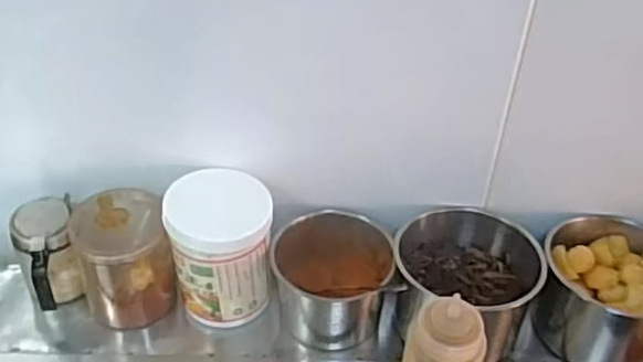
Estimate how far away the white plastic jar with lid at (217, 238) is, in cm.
77.9
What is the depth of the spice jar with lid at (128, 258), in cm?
79.3
